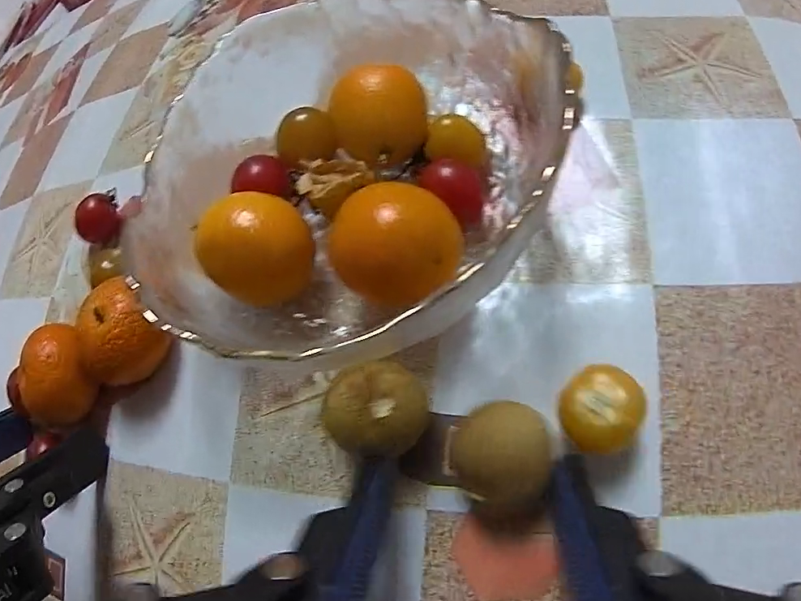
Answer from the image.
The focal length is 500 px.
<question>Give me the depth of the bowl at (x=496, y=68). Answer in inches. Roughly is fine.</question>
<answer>6 in</answer>
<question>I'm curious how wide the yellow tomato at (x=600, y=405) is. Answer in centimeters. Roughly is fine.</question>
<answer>2 cm</answer>
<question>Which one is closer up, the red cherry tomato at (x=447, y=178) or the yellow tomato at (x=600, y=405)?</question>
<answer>the yellow tomato</answer>
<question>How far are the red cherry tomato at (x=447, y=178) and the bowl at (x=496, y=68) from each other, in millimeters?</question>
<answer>51 mm</answer>
